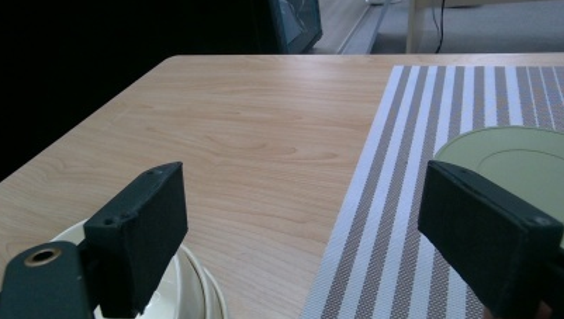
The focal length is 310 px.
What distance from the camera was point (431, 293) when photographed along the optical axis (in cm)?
22.0

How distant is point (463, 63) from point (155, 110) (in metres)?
0.479

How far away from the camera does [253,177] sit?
346 millimetres

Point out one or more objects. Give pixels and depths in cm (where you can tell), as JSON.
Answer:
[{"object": "plate", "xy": [521, 163], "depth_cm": 28.2}, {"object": "bowl", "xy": [191, 287]}]

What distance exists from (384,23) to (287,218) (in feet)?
6.613

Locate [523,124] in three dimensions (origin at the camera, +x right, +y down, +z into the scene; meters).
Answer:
(0.254, -0.037, 0.322)

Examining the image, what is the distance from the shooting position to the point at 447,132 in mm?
336

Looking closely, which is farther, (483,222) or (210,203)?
(210,203)

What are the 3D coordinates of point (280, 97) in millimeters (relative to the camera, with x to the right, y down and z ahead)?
(-2, -93, 463)

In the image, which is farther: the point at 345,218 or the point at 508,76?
the point at 508,76

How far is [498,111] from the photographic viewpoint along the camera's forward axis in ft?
1.129

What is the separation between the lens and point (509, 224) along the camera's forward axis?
0.063m

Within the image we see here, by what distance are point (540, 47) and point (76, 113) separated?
2.187 meters

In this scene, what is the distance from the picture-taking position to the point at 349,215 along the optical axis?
0.927 feet

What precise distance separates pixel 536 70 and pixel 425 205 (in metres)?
0.419

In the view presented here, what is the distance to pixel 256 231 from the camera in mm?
291

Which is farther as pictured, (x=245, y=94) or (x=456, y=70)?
(x=245, y=94)

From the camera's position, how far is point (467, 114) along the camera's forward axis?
0.351 metres
